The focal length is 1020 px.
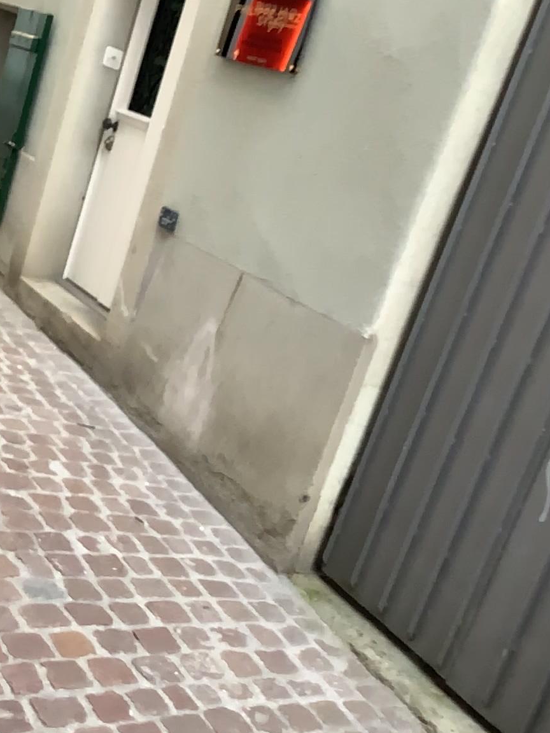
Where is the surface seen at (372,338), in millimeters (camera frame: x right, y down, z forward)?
(279, -81, 2913)

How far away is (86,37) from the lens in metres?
4.71

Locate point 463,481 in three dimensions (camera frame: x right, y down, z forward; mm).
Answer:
(501, 305, 2702)

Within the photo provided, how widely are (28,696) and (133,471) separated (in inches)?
54.7

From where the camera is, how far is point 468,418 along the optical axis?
273 centimetres

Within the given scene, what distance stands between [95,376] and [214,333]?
0.87m

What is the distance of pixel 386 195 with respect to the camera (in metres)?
2.91

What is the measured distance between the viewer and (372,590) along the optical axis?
9.49 feet

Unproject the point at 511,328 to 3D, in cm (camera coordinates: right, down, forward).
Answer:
(62, -10, 267)

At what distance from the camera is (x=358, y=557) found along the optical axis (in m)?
2.95

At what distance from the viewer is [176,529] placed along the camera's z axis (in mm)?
3120

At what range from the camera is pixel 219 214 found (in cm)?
358

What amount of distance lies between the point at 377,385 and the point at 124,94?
7.86 feet

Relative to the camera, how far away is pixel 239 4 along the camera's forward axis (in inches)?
143

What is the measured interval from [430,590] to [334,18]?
1795 millimetres

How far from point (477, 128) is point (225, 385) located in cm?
119

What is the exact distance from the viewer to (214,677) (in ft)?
7.84
